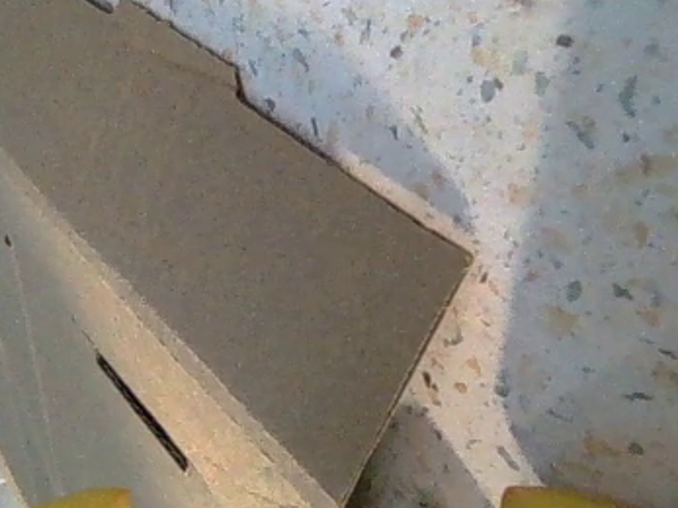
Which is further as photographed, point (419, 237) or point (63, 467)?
point (63, 467)

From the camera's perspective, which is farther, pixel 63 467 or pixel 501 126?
pixel 63 467

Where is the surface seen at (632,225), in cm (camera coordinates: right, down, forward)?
(2.8, -0.3, 7.3)

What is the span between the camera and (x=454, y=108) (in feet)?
0.28

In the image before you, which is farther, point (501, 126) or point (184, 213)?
point (184, 213)

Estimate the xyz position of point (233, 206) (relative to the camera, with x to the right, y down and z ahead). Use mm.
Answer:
(-17, -8, 120)

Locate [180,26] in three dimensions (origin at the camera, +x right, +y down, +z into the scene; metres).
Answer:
(-0.026, -0.038, 0.125)

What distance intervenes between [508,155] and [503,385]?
2.9cm

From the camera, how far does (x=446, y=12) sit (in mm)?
82

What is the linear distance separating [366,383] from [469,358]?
0.02m

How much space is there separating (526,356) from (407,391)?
25 mm

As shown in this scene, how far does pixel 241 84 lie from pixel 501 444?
6.4 cm

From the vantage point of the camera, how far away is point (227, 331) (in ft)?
0.41

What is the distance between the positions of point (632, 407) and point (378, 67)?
48 millimetres

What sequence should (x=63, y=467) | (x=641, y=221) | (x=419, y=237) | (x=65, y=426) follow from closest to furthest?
(x=641, y=221) < (x=419, y=237) < (x=65, y=426) < (x=63, y=467)

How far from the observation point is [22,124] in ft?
0.51

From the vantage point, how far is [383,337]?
0.10m

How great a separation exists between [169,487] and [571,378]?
4.66 inches

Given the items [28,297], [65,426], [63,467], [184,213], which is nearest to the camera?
[184,213]

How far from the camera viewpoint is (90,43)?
14.0cm

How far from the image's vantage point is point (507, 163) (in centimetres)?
8.2

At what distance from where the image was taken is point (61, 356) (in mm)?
206

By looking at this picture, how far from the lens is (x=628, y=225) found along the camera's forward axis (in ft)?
0.24
